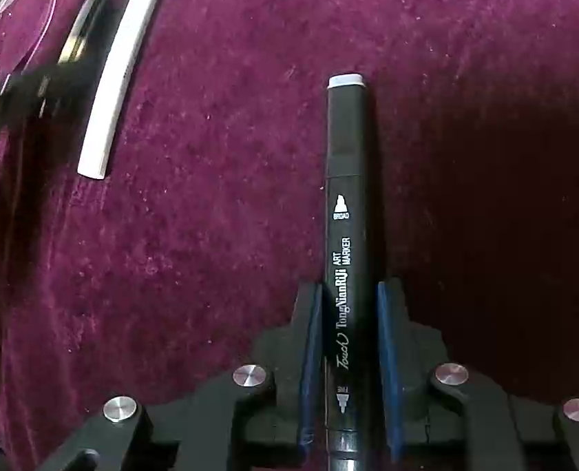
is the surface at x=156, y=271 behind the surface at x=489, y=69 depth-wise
Yep.

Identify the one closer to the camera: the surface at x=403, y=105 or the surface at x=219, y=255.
Should be the surface at x=403, y=105.

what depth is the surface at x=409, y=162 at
Estimated at 13.0 centimeters.

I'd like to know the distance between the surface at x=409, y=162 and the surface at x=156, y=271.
It's about 10.7 centimeters.

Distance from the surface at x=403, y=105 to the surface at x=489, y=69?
Just about 3.2 centimeters.

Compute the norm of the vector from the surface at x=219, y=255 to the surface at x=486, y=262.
It comes to 9.2 centimeters.

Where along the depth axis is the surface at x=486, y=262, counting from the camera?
About 11.6 centimeters.

